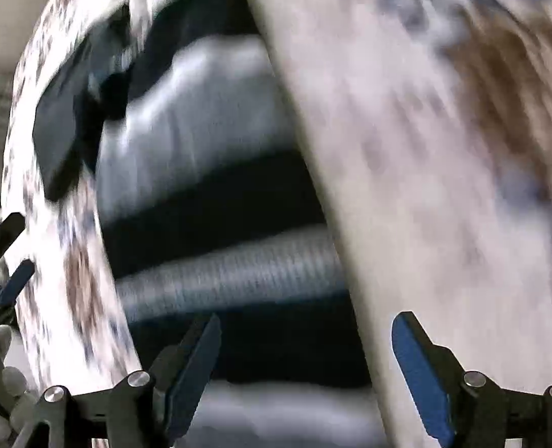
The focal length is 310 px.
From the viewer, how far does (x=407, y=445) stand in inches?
8.18

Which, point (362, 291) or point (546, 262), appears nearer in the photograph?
point (546, 262)

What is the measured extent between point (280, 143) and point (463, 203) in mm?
149

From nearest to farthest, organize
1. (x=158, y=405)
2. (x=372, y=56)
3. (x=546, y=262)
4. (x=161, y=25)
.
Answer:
(x=158, y=405), (x=546, y=262), (x=372, y=56), (x=161, y=25)

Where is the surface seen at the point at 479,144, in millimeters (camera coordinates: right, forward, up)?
(146, 186, 59)

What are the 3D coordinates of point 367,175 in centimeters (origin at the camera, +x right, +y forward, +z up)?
(7.0, 23.1, 3.7)

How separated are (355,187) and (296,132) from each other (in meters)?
0.073

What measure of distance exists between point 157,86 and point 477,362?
401 mm

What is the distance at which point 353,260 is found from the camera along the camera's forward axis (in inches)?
9.37

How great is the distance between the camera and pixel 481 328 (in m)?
0.184

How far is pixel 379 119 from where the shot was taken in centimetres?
22.5

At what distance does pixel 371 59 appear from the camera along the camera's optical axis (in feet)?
0.744

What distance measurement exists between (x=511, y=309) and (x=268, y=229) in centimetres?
19.6

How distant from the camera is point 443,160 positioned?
0.659 feet

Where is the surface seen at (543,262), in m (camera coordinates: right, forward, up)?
(0.188, 0.160, -0.027)

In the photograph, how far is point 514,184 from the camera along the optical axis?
6.83 inches

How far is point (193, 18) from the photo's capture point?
0.941 ft

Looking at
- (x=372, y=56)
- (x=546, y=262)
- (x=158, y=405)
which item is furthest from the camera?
(x=372, y=56)

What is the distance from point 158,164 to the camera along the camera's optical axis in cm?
28.9

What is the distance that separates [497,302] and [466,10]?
9.47 inches

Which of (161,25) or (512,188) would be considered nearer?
(512,188)

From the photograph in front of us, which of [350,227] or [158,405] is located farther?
[350,227]

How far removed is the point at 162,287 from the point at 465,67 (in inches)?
12.93
